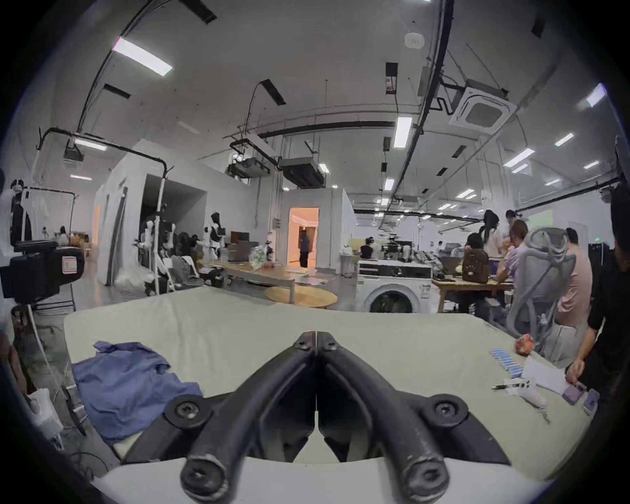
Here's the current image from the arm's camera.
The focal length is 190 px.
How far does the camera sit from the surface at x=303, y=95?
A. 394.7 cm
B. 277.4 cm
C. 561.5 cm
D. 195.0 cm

A

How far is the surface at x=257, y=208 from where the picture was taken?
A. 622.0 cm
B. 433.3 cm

A

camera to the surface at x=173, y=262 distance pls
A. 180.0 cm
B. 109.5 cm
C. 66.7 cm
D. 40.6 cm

A

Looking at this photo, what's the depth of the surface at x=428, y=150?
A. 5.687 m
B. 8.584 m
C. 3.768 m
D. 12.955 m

A

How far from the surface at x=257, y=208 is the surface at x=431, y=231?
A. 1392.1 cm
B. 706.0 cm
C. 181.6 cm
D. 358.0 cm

B

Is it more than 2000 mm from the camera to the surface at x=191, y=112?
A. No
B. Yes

B

